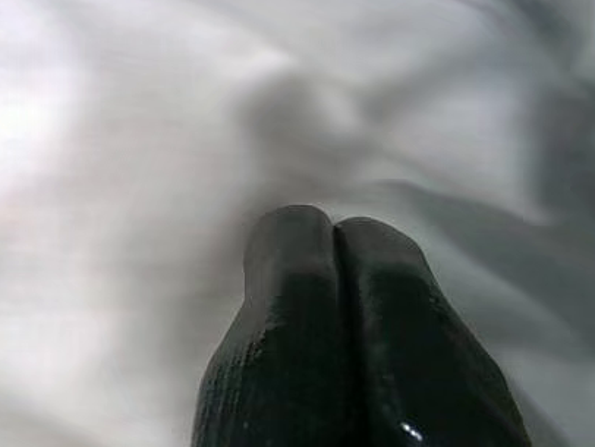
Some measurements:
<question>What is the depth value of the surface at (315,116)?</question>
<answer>Depth: 121 millimeters.</answer>
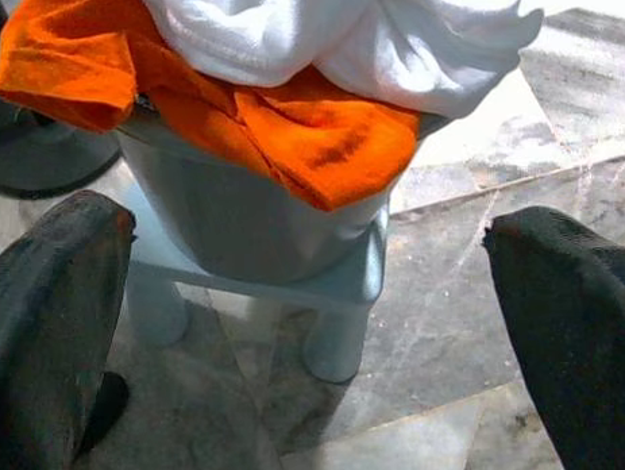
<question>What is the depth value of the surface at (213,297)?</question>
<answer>Depth: 910 millimeters.</answer>
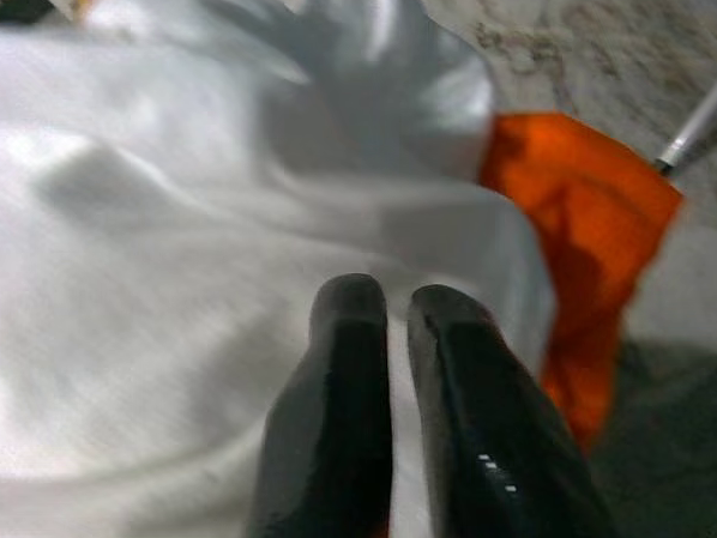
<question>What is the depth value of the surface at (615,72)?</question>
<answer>Depth: 884 millimeters.</answer>
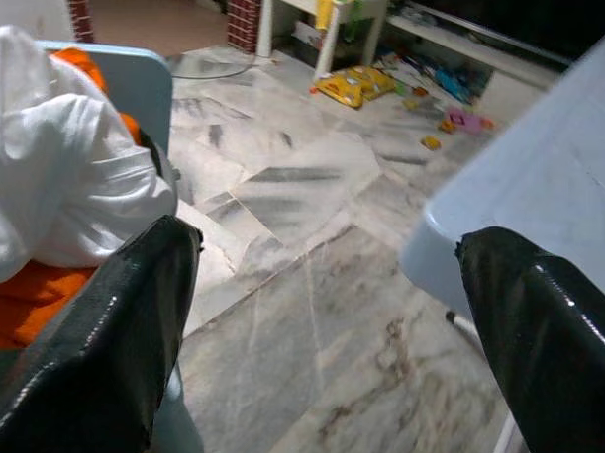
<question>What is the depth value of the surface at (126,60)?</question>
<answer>Depth: 547 millimeters.</answer>
